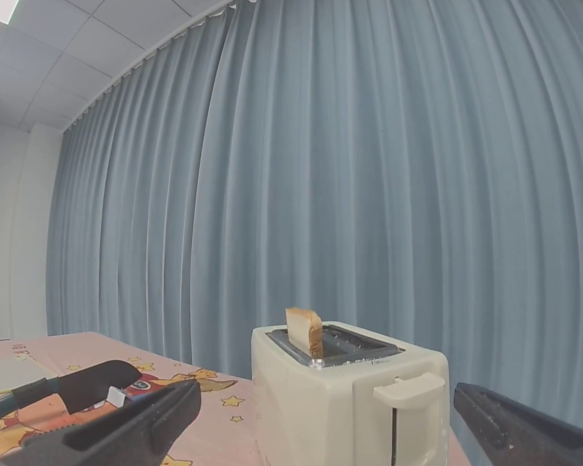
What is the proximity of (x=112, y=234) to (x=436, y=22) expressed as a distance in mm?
2364

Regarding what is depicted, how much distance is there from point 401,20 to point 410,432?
1453mm

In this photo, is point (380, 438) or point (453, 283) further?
point (453, 283)

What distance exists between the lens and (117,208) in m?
1.867

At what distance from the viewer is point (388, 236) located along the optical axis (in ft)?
3.030

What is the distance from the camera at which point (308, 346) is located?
23.2cm

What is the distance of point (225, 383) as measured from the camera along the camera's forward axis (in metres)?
0.510

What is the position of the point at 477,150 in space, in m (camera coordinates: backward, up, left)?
(-0.798, 0.305, -0.646)

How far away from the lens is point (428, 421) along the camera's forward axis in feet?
0.529

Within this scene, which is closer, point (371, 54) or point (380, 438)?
point (380, 438)

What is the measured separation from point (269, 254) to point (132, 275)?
1119mm

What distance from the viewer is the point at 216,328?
4.113 feet

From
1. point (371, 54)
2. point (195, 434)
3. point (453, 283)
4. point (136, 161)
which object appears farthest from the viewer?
point (136, 161)

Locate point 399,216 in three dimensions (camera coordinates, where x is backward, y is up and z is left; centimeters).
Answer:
(-89.9, 6.3, -37.7)

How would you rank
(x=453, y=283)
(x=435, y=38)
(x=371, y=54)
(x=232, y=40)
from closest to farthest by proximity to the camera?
(x=453, y=283) → (x=435, y=38) → (x=371, y=54) → (x=232, y=40)

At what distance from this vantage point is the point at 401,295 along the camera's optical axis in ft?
2.809

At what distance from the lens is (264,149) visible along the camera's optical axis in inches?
47.32

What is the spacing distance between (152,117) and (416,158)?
1819 millimetres

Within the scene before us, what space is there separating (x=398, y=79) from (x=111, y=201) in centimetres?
209.9

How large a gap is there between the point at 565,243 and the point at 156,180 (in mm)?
2039

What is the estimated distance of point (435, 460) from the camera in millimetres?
152

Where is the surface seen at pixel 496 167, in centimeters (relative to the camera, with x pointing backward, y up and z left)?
(-75.5, 23.8, -69.0)

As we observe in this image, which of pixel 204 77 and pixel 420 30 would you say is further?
pixel 204 77
